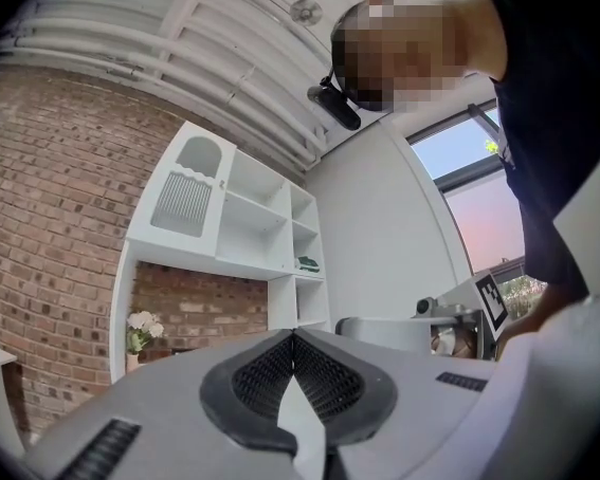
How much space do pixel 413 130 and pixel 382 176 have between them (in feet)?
2.811

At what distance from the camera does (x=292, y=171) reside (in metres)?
1.922

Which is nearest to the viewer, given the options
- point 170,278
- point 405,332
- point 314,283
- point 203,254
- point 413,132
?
point 405,332

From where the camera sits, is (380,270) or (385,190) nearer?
(380,270)

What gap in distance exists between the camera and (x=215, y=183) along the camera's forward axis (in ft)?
2.191

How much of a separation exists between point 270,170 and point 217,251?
2.075ft

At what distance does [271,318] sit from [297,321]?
0.176 metres

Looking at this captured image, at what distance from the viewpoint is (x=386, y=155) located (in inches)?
51.32

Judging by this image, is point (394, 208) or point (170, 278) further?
point (394, 208)

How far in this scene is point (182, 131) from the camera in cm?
60.4

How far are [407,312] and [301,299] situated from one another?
0.744m

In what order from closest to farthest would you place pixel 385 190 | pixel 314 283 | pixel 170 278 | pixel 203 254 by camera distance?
pixel 203 254 → pixel 170 278 → pixel 314 283 → pixel 385 190

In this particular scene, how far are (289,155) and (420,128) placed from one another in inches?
59.94

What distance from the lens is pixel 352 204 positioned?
1.417 meters

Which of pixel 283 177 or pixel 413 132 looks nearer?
pixel 283 177

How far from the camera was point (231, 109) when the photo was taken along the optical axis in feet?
3.793

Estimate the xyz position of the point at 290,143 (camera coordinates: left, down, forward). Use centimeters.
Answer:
(9.1, -98.4, 148.9)

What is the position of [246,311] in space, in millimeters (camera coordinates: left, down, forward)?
(336, 447, 914)

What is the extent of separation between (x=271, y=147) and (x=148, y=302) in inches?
67.28

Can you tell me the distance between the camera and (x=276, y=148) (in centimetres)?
156.3

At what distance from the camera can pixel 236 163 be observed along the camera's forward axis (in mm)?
940

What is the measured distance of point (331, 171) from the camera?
1723 millimetres

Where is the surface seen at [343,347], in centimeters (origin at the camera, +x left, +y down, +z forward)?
(-2.4, 5.7, 7.4)
